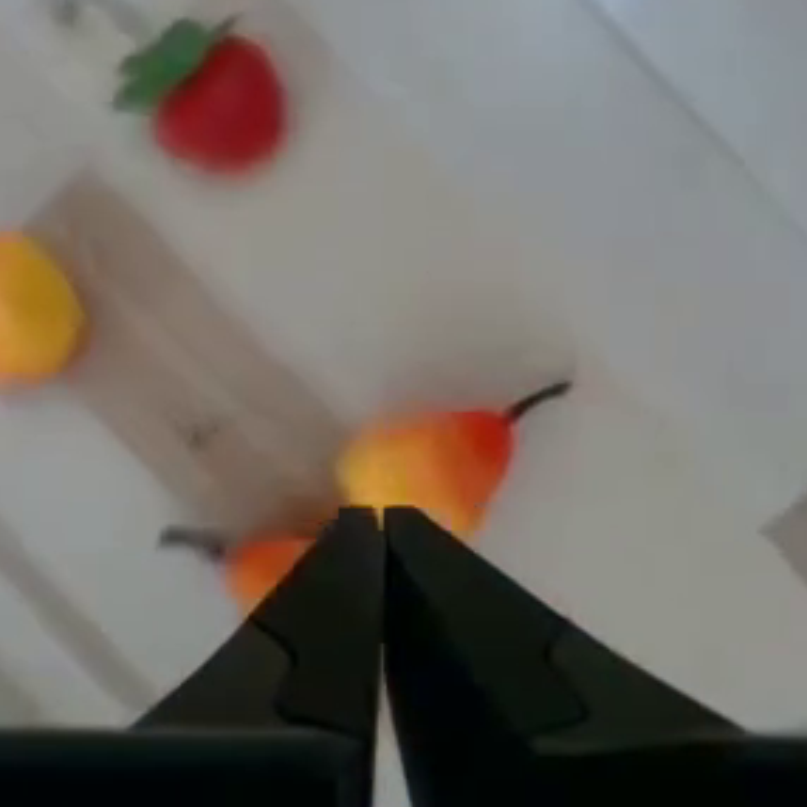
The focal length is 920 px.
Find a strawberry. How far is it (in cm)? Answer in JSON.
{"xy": [201, 77], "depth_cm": 17.3}
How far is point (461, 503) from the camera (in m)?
0.173
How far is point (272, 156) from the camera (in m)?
0.190
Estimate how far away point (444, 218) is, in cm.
18.8
